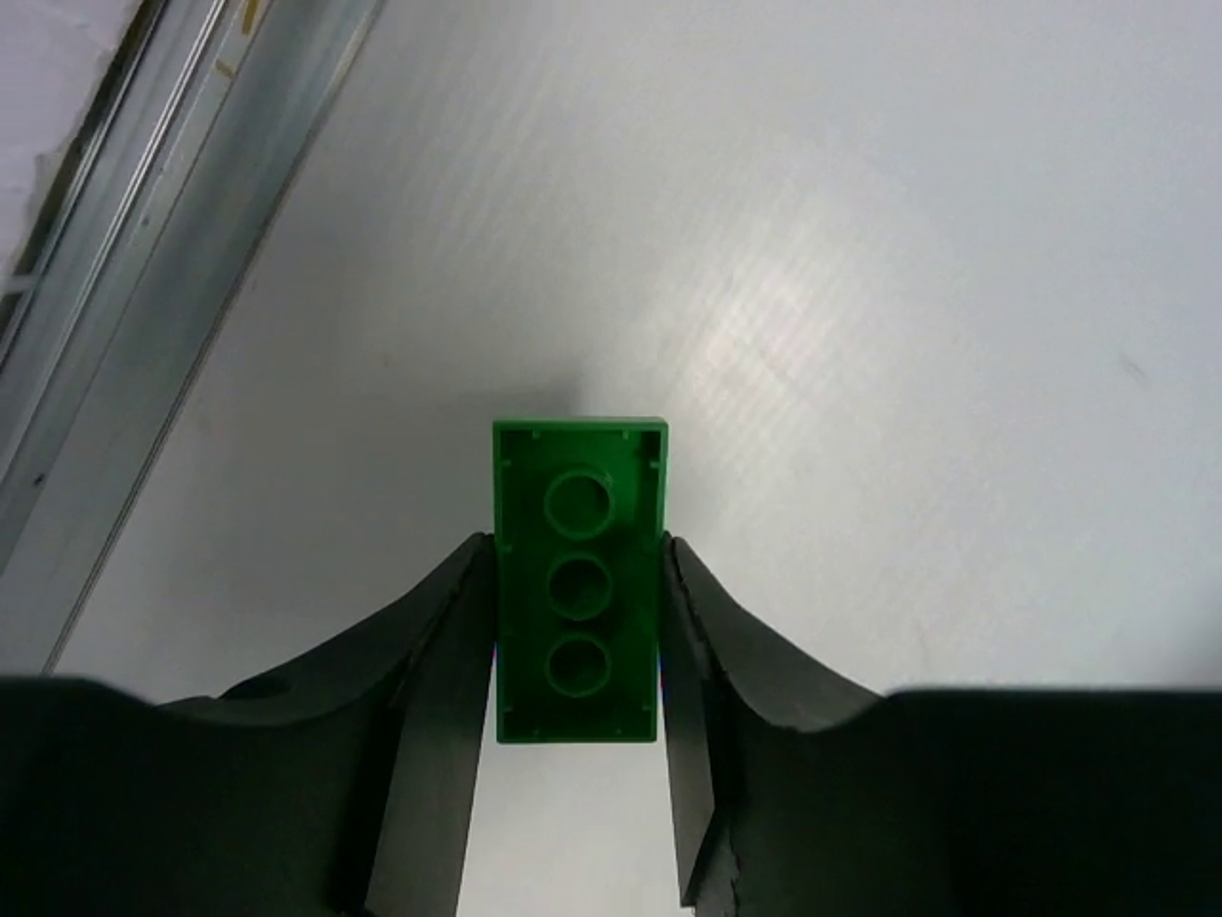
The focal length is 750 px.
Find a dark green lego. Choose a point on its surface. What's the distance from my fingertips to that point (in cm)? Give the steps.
Where the fingertips would meet: pixel (579, 553), depth ~ 14.9 cm
Dark green lego: pixel (579, 482), depth ~ 13.9 cm
Forward = object depth - fingertip depth = 13.9 - 14.9 = -1.0 cm
Right of the fingertips ~ 0.0 cm
Down from the fingertips ~ -1.4 cm
Distance = sqrt(forward**2 + right**2 + down**2) = sqrt((-1.0)**2 + 0.0**2 + (-1.4)**2) = 1.7 cm
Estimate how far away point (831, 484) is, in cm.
20.0
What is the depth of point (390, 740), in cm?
7.3
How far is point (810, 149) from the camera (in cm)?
17.9
